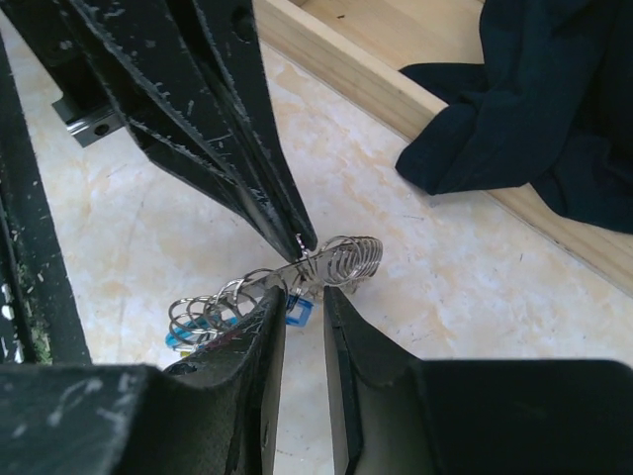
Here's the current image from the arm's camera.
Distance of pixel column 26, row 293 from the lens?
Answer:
Roughly 30.6 cm.
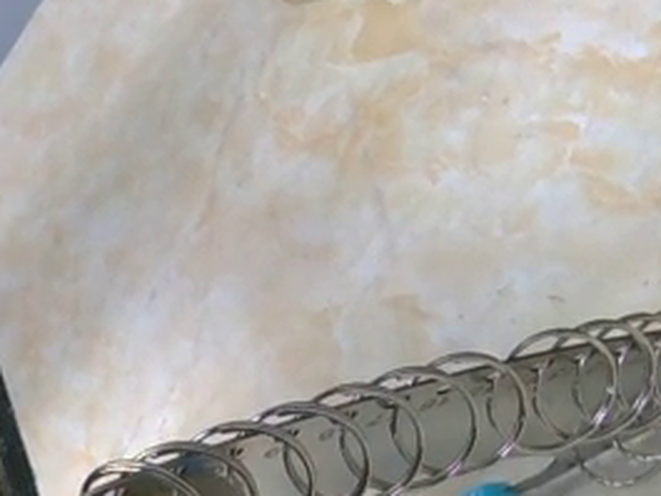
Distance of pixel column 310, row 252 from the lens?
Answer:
Roughly 36.5 cm.
